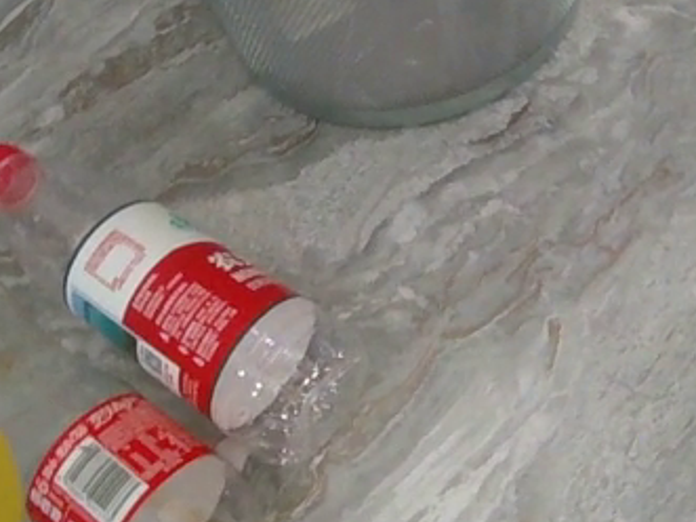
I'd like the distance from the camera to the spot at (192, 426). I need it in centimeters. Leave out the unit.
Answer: 38.9
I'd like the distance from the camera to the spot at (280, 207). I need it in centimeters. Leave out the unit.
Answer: 42.8
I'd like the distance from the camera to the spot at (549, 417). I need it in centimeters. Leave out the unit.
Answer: 35.6
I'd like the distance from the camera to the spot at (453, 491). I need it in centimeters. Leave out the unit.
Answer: 35.3
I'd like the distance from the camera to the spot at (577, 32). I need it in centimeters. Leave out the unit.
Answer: 43.6
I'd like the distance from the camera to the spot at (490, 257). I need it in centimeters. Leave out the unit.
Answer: 39.2
